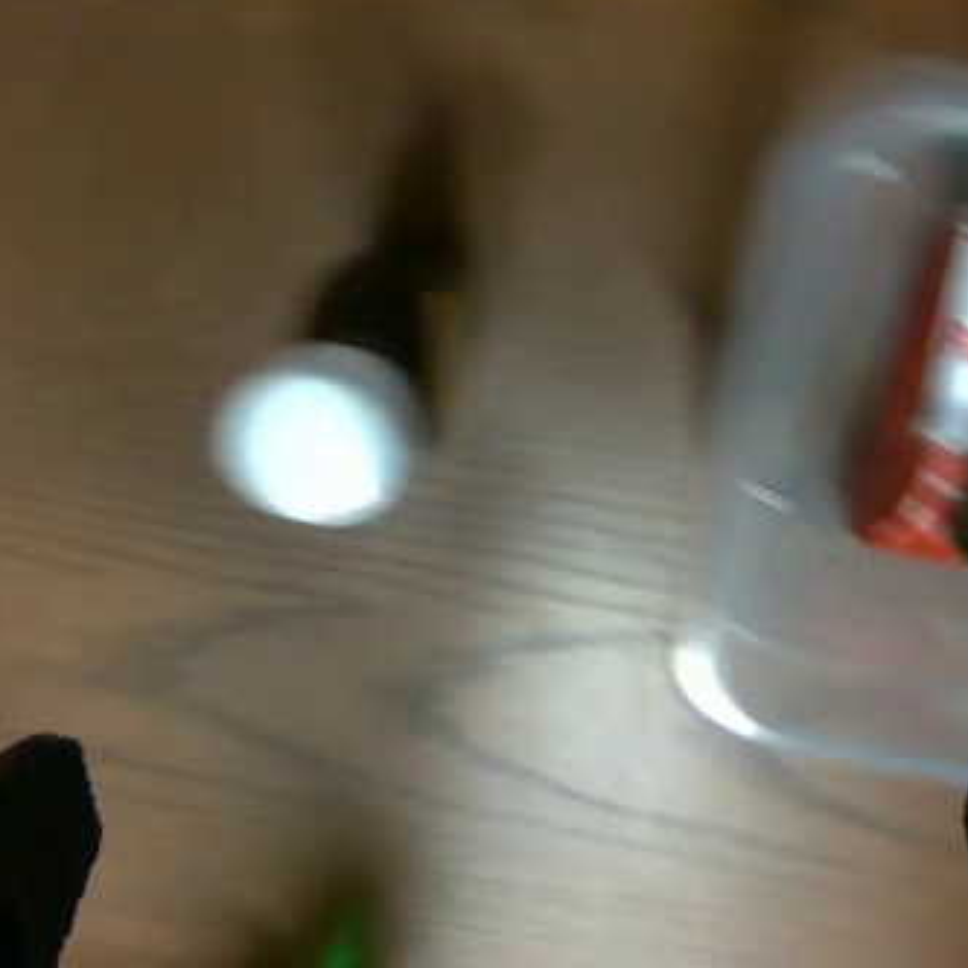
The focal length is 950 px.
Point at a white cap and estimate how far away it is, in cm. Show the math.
Position in the image: (316, 418)
Opposite edges: (293, 520), (339, 346)
Size in the image = √((339 - 293)² + (520 - 346)²) = 180 px
Real size ≈ 3.3 cm
Distance = focal length × real size / size in the image = 950 × 3.3 / 180 = 17.4 cm
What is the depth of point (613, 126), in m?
0.251
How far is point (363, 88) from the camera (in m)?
0.253
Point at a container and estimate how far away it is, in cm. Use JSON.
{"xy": [861, 651], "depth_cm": 29.6}
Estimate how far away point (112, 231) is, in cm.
27.2
